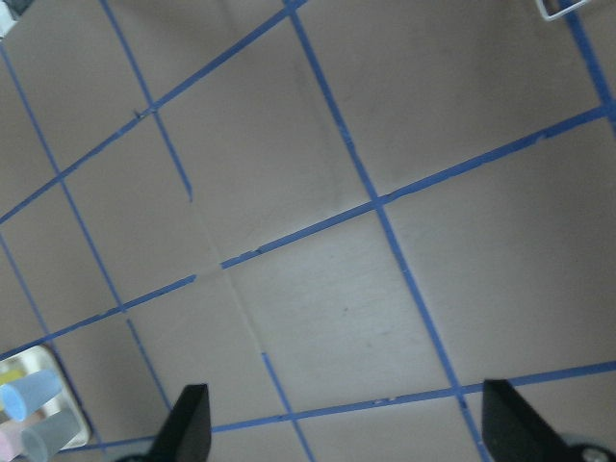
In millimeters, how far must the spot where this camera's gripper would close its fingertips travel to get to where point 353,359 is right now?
427

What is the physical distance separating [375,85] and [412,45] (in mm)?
53

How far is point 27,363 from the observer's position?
91.3cm

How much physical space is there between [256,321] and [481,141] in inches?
14.75

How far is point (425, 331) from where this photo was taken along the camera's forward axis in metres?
0.520

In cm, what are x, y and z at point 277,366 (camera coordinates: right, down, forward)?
(-4.5, 19.0, 62.9)

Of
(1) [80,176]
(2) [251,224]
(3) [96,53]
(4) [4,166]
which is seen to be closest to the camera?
(2) [251,224]

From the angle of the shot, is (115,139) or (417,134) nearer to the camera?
(417,134)

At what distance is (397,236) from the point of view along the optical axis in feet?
1.666

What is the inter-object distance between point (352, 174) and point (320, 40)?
0.152 meters

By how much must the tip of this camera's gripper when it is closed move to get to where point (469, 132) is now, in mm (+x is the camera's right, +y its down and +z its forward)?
(148, -157, 290)

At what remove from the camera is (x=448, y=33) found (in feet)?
1.437

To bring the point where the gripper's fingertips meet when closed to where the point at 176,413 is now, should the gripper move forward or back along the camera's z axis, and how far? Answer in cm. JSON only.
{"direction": "back", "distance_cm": 3.5}

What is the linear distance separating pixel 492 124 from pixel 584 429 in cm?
33.3

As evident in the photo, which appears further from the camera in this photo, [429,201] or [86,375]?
[86,375]

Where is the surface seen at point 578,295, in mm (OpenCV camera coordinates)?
(266, 64, 441)

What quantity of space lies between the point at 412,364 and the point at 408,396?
4.5 cm

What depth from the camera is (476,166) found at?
45.5 cm

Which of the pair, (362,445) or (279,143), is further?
(362,445)

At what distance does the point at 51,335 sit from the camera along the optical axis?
2.813 feet

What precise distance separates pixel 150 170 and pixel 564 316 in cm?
55.3

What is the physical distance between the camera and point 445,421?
53.6 cm

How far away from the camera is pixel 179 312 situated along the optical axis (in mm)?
689

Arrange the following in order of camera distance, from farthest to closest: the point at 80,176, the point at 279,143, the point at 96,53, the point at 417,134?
the point at 80,176 > the point at 96,53 > the point at 279,143 > the point at 417,134

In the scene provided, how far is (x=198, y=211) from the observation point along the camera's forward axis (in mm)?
627

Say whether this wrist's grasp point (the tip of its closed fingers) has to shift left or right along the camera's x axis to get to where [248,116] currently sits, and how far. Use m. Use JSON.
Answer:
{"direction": "left", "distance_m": 0.088}

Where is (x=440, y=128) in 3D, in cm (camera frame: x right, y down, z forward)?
(13.4, -10.6, 46.1)
